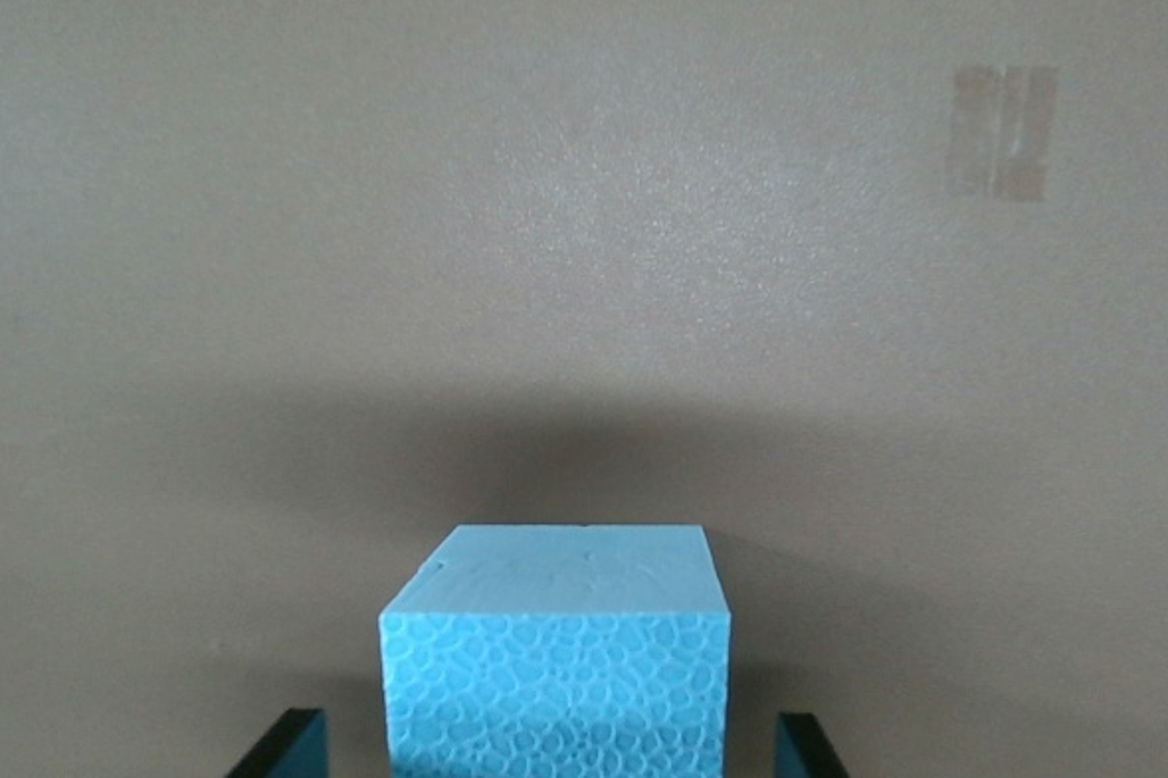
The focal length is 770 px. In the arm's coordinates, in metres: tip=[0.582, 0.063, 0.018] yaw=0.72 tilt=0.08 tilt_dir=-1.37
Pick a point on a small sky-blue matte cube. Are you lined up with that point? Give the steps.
Small sky-blue matte cube: at (557, 717)
Spot straight below the gripper: (553, 728)
Offset right in the image ≈ 0.006 m
Offset up in the image ≈ 0.023 m
Image right, in the arm's axes = (cos(yaw), sin(yaw)) = (cos(0.72), sin(0.72)) = (0.752, 0.659)
Image up, in the arm's axes = (-sin(yaw), cos(yaw)) = (-0.659, 0.752)
Move = offset right × image right + offset up × image up = 0.006 × (0.752, 0.659) + 0.023 × (-0.659, 0.752) = (-0.011, 0.021) m
New position = tip + move = (0.582, 0.063) + (-0.011, 0.021) = (0.571, 0.084) m
Distance to move = √((-0.011)² + 0.021²) = 0.024 m
Lined up (within 0.02 m)? 0.024 ≥ 0.02, so no
